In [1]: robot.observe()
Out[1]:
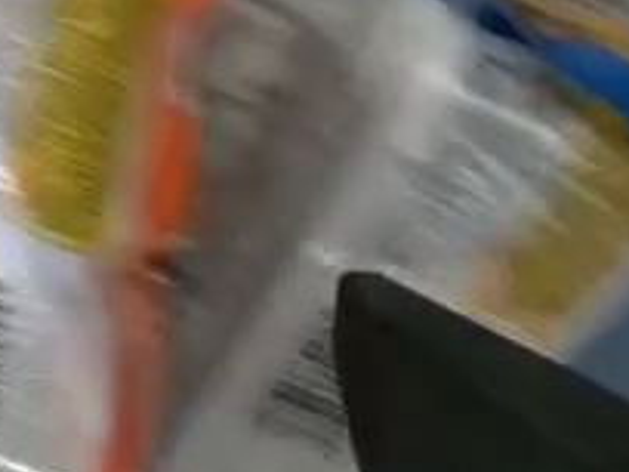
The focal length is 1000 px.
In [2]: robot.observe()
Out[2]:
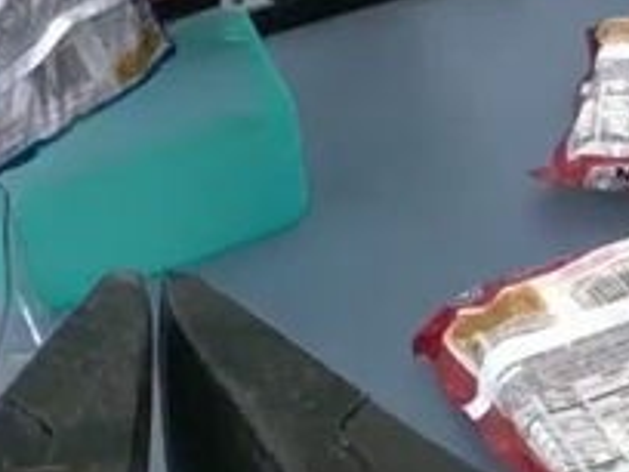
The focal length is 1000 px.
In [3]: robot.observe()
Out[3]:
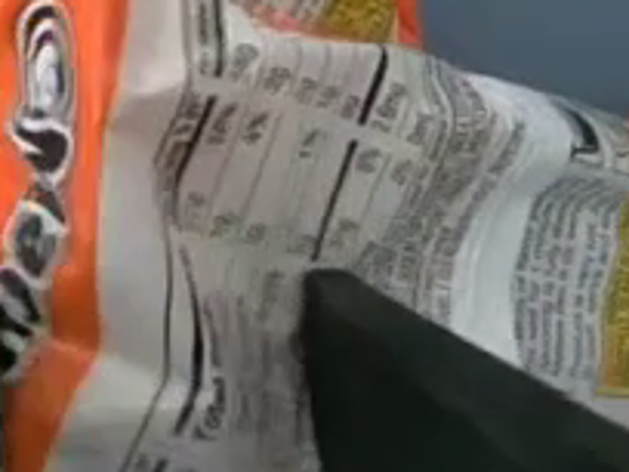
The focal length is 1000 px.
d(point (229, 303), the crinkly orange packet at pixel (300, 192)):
14 millimetres
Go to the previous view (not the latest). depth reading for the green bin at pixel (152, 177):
474 millimetres
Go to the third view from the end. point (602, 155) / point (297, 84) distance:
39 millimetres
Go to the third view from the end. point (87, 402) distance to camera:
121 millimetres
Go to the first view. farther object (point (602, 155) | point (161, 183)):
point (602, 155)
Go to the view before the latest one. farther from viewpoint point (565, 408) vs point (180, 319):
point (565, 408)
